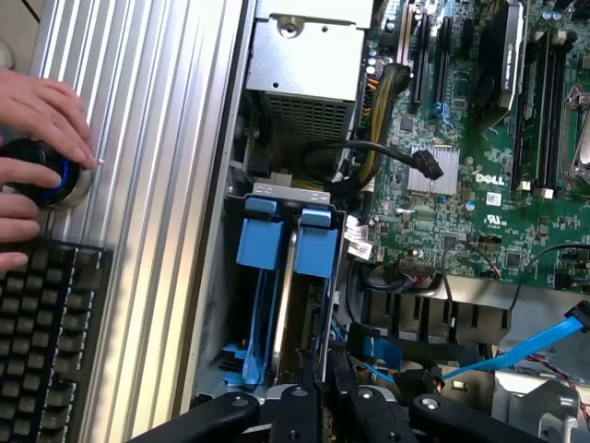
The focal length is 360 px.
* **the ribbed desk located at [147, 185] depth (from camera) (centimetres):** 38.2
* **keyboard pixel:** [47, 333]
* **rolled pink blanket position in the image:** not in view
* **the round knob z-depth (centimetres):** 35.8
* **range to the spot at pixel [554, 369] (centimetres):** 24.3
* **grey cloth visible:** N
